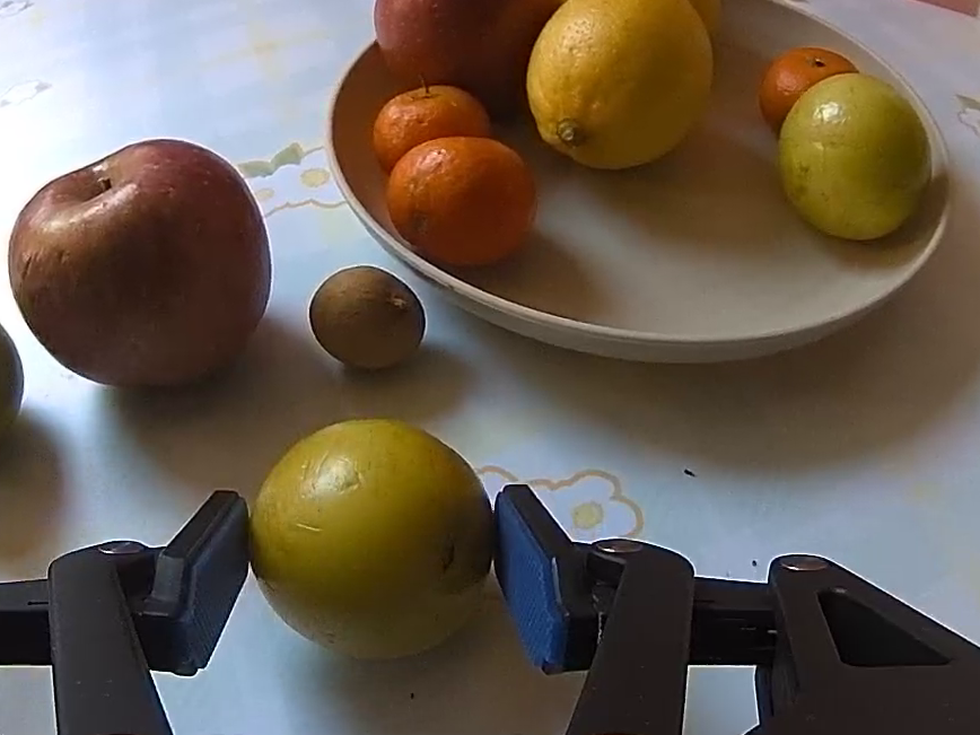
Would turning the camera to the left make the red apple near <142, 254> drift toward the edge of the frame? no
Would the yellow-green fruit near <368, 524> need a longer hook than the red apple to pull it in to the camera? no
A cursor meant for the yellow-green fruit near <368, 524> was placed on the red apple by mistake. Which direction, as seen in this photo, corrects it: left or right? right
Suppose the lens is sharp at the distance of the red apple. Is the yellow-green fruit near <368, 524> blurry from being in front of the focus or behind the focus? in front of the focus
